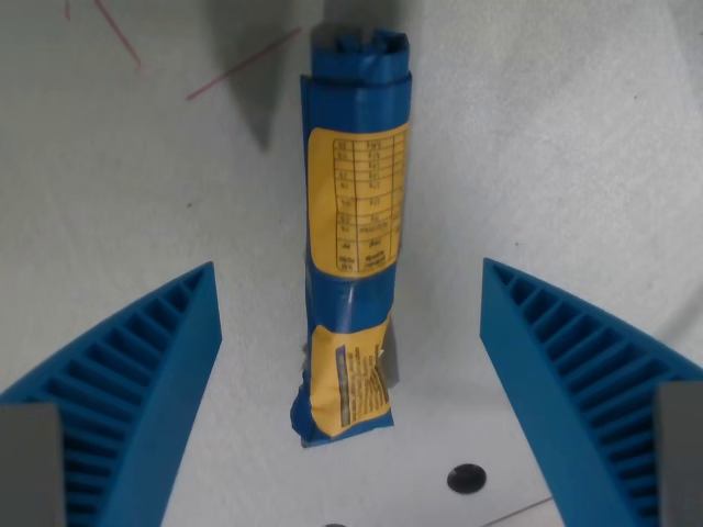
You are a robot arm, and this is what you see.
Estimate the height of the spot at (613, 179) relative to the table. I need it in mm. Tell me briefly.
The spot at (613, 179) is 0 mm above the table.
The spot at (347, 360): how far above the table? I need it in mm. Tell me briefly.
Measured up from the table, the spot at (347, 360) is at 33 mm.
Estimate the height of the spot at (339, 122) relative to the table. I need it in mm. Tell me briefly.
Measured up from the table, the spot at (339, 122) is at 33 mm.
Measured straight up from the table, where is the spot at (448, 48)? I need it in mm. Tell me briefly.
Relative to the table, the height of the spot at (448, 48) is 0 mm.
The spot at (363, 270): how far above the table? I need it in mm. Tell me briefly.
Relative to the table, the height of the spot at (363, 270) is 35 mm.
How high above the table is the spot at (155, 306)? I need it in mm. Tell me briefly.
Relative to the table, the height of the spot at (155, 306) is 119 mm.
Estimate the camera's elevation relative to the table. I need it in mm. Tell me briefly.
The camera is 233 mm above the table.
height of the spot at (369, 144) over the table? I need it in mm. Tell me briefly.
The spot at (369, 144) is 35 mm above the table.
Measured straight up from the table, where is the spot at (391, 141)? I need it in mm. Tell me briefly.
Measured up from the table, the spot at (391, 141) is at 33 mm.
